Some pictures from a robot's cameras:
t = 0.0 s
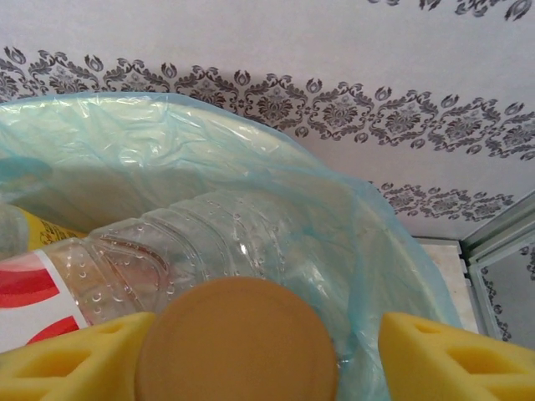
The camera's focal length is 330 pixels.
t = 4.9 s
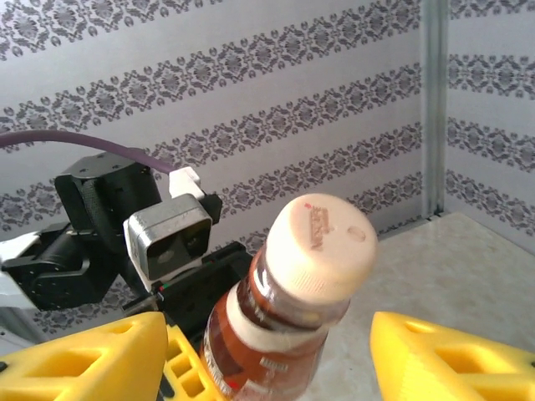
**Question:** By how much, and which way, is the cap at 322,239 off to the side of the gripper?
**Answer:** Right 0.015 m.

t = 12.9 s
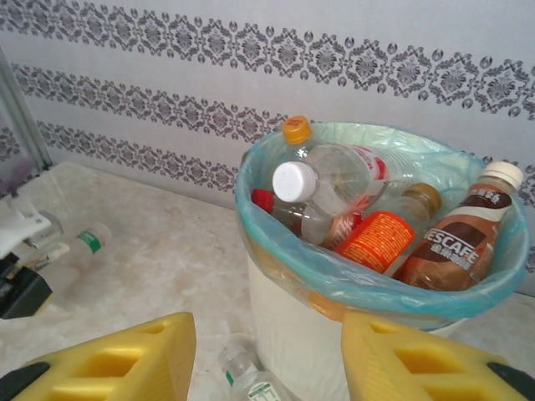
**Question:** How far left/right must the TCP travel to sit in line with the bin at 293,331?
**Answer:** Right 0.024 m.

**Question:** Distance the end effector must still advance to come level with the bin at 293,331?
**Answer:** ~0.154 m.

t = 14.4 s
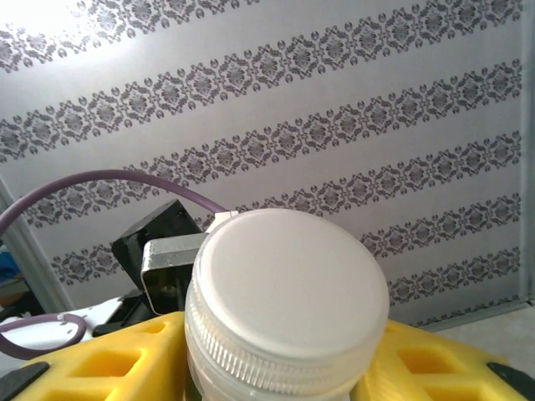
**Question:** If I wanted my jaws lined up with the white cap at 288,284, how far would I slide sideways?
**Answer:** Right 0.004 m.

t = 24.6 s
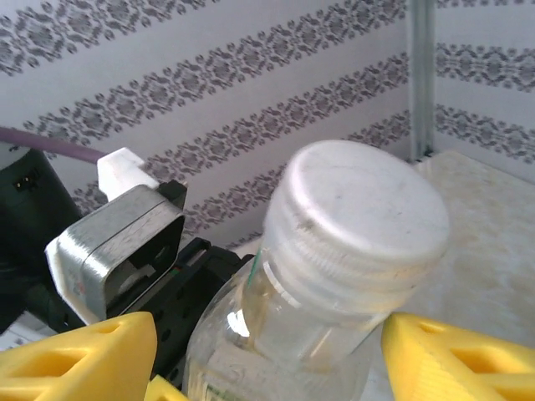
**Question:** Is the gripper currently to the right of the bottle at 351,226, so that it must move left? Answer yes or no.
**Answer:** No.

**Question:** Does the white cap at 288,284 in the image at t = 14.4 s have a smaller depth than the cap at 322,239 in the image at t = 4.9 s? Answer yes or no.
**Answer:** Yes.

